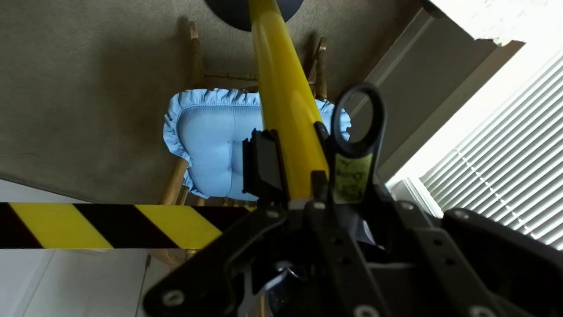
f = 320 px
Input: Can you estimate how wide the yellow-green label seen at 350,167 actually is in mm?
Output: I'd say 15 millimeters.
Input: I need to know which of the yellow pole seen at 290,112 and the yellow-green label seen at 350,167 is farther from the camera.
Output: The yellow pole lies farther out.
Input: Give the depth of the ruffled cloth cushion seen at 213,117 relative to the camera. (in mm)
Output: The camera is 814 millimeters from the ruffled cloth cushion seen at 213,117.
